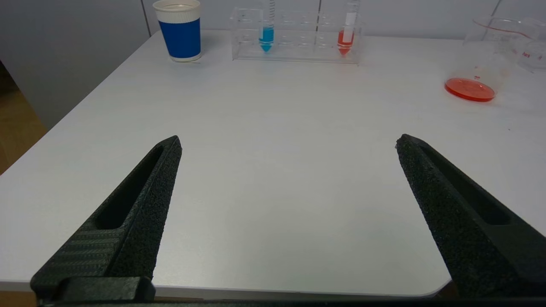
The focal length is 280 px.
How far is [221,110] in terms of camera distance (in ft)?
1.280

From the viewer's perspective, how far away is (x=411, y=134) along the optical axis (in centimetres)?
35.8

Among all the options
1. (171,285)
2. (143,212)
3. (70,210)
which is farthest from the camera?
(70,210)

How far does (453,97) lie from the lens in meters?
0.438

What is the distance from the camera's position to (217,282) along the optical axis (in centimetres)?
21.1

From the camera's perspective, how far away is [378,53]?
565 mm

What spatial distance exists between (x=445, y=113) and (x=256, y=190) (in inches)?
12.16

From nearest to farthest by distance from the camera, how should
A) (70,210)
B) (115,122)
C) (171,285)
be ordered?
(171,285) → (70,210) → (115,122)

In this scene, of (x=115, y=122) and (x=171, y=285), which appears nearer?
(x=171, y=285)

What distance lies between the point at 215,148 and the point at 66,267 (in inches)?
10.56

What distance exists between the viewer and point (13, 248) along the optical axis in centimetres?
23.0

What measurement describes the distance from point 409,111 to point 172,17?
40.2 centimetres

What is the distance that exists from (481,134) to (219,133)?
1.135 ft

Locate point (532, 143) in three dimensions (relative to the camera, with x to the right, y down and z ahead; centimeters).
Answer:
(33.6, -1.0, 34.9)

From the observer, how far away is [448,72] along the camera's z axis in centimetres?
51.0

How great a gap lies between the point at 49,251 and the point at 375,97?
436 millimetres

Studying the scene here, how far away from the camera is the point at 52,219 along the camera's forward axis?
25.1 cm

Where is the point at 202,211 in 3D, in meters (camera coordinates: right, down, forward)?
(-0.064, 0.057, 0.261)

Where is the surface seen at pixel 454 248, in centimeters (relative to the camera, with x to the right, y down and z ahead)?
(5.6, 3.0, 8.3)

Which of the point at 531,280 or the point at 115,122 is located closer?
the point at 531,280

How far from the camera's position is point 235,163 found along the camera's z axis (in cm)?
30.9

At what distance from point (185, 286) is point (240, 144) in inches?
6.75
